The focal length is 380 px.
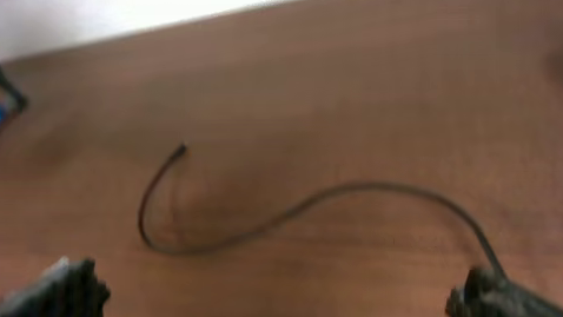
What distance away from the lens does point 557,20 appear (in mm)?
382

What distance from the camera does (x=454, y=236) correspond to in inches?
10.83

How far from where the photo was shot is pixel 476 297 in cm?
9.0

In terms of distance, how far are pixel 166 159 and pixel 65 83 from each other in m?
0.34

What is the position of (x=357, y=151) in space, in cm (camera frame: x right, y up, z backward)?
(7.0, 0.7, -35.2)

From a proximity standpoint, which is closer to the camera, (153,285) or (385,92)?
(153,285)

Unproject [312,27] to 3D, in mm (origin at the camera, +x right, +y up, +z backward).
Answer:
(43, 179, -514)

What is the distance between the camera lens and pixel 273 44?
0.52 meters

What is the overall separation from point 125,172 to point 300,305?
0.26 meters

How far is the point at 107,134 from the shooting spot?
1.634 feet

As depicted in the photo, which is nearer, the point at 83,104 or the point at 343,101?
the point at 343,101

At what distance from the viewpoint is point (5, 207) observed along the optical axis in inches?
18.21

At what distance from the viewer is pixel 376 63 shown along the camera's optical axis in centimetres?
42.6

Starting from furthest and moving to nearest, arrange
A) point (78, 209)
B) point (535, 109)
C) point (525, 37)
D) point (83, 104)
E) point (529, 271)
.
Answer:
1. point (83, 104)
2. point (78, 209)
3. point (525, 37)
4. point (535, 109)
5. point (529, 271)

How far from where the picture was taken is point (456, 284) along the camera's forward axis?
0.25 meters

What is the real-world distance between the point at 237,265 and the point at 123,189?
7.10 inches

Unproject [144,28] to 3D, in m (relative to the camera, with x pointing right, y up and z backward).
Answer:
(-0.247, 0.234, -0.677)

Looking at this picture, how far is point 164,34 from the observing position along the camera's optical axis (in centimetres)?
64.4

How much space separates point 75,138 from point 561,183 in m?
0.54

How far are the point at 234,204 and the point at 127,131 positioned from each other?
0.22 m

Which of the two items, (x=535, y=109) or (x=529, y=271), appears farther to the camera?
(x=535, y=109)

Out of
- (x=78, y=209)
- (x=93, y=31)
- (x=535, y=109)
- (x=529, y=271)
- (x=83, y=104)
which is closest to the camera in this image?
(x=529, y=271)

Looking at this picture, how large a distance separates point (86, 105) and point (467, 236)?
53.5 cm
